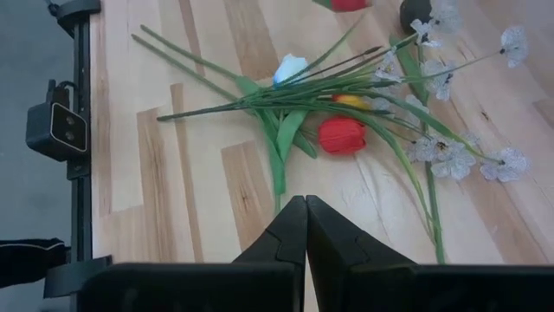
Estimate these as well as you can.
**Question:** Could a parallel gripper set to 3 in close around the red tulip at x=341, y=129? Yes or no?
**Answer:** Yes.

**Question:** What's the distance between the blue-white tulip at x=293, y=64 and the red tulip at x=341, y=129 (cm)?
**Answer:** Straight line: 8.8 cm.

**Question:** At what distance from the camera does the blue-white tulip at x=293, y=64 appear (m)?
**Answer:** Estimated at 0.294 m.

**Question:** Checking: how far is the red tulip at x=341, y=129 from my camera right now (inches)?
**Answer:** 10.5 in.

